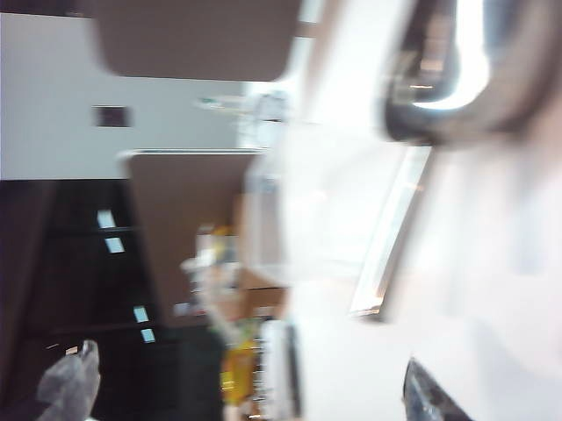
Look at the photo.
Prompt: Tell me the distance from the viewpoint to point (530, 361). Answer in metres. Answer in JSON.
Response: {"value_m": 0.205}

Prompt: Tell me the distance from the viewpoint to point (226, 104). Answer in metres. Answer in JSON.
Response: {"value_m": 1.496}

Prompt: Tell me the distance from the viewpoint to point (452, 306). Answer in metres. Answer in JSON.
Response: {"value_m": 0.272}

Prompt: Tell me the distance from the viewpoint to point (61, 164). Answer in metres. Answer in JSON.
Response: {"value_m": 2.401}

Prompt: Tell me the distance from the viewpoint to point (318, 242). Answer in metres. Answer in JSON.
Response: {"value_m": 0.594}

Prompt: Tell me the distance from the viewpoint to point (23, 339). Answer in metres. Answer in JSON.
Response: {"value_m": 3.451}

